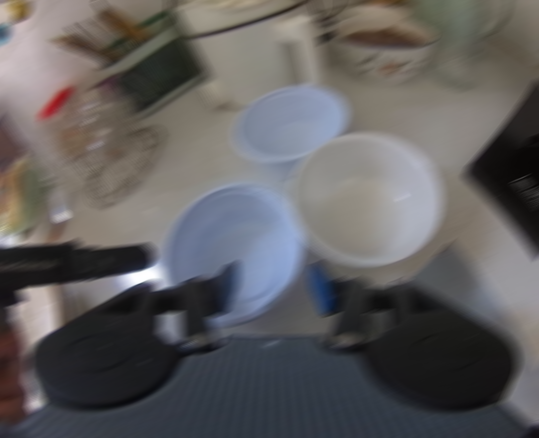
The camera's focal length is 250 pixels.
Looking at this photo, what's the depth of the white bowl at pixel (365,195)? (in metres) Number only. 0.219
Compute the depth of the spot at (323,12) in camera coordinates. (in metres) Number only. 0.505
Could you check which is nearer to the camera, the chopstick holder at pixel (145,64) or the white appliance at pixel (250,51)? white appliance
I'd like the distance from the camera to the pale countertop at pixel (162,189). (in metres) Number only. 0.300
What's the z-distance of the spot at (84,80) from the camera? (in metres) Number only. 0.354
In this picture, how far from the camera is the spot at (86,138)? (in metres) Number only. 0.315
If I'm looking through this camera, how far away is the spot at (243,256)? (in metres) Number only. 0.193
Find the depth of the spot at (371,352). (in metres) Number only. 0.050
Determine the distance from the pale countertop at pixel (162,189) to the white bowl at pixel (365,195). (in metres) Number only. 0.244
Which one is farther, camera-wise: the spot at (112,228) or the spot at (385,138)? spot at (112,228)
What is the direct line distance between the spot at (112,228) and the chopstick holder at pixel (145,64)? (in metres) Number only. 0.293
